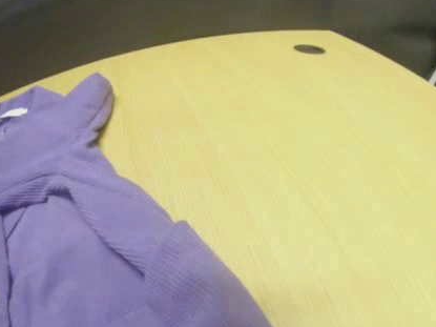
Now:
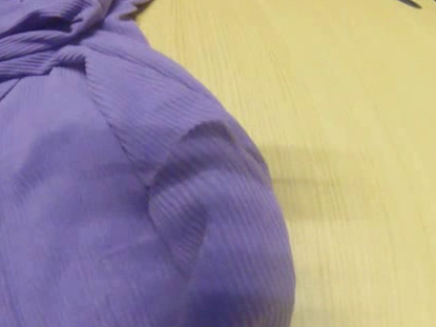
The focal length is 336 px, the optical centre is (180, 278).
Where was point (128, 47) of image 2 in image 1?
[99, 177]
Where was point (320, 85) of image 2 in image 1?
[247, 169]
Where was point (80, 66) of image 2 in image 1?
[68, 195]
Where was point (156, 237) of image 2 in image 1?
[151, 306]
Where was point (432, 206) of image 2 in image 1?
[354, 233]
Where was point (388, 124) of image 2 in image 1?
[305, 182]
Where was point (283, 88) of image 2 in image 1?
[219, 180]
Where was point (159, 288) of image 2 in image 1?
out of view
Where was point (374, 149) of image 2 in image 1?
[296, 206]
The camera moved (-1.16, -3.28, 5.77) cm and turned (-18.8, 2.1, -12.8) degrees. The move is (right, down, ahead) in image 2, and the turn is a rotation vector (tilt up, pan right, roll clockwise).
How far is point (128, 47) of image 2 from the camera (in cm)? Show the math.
Same point in image 1: (99, 177)
Lens distortion: too large to triangulate
Depth ≈ 15.6 cm
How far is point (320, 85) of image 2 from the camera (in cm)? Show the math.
Same point in image 1: (247, 169)
Lens distortion: too large to triangulate
Depth ≈ 17.4 cm
